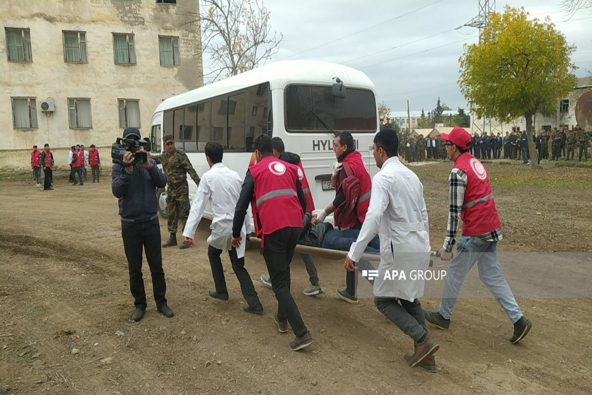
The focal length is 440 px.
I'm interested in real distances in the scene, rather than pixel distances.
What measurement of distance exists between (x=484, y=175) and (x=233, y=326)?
2.98 m

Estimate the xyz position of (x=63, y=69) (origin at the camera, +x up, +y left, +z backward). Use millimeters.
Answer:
(6950, 12650, -24125)

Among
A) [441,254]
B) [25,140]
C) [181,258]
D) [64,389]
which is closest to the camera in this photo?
[64,389]

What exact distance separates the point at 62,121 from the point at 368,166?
21712 millimetres

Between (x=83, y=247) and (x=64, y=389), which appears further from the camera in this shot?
(x=83, y=247)

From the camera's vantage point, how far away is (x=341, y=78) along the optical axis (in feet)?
25.2

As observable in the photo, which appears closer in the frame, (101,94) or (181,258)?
(181,258)

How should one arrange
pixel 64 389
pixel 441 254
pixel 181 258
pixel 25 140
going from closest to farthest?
1. pixel 64 389
2. pixel 441 254
3. pixel 181 258
4. pixel 25 140

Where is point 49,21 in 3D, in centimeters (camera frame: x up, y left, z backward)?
(944, 1323, -2377)

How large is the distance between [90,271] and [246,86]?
3.90 meters

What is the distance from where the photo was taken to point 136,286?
4.92 meters

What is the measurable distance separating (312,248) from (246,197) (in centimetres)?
101

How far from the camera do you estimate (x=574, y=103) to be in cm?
3700

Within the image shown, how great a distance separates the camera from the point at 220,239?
16.6ft

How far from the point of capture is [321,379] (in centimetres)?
362

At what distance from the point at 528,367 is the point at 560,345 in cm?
63

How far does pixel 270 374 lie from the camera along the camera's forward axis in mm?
3736

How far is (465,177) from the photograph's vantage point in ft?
13.7

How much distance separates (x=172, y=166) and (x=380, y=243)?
5258mm

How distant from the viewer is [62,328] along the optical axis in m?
4.66

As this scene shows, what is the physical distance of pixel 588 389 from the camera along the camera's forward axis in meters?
3.42

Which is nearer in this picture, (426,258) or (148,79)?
(426,258)

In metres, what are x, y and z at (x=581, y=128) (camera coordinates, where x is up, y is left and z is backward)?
(3.70, -15.35, -23.81)
